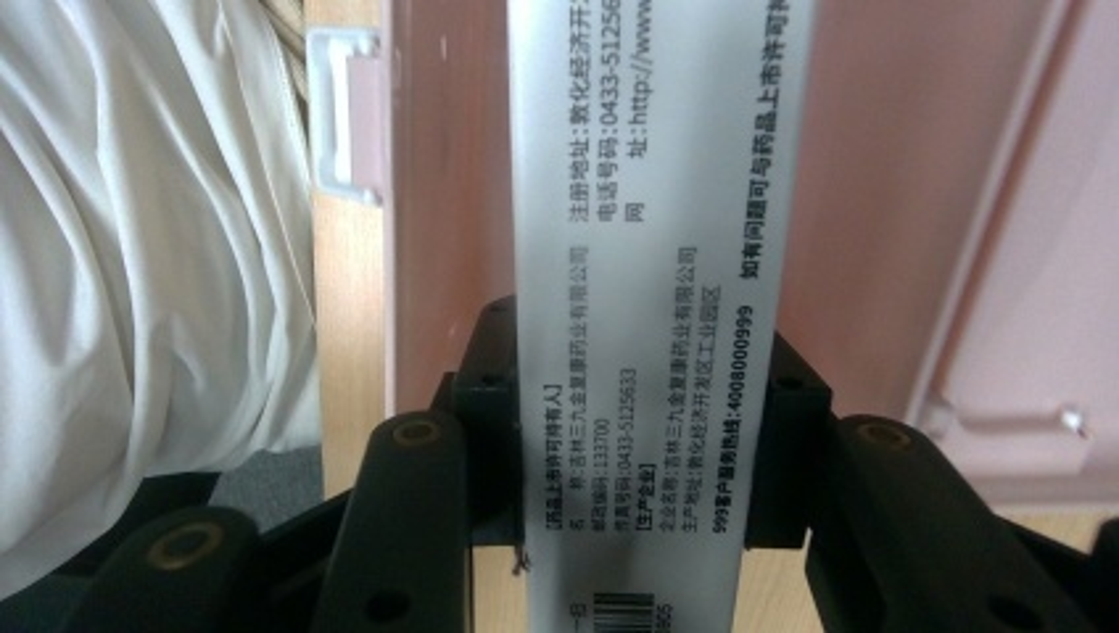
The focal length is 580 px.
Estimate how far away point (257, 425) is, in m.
0.362
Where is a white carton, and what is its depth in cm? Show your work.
Location: (647, 265)
Edges: (518, 316), (774, 316)
Size in the image = 774 − 518 = 256 px
Physical size ≈ 3.0 cm
Depth = focal length × physical size / size in the image = 580 × 3.0 / 256 = 6.8 cm
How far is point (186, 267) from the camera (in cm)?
27.1
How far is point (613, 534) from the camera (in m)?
0.079
